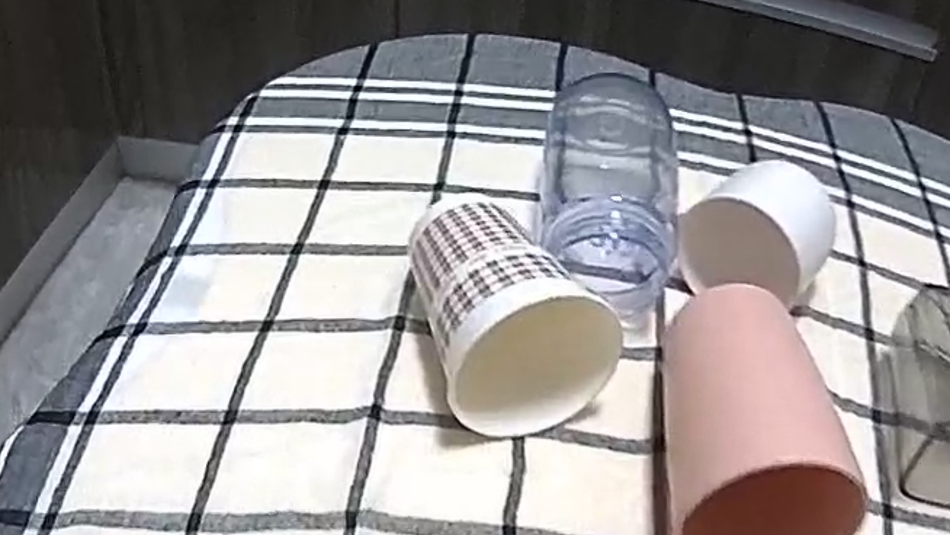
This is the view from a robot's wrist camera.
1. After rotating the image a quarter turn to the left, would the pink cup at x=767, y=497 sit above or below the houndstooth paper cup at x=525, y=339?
above
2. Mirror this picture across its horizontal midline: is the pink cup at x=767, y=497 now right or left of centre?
right
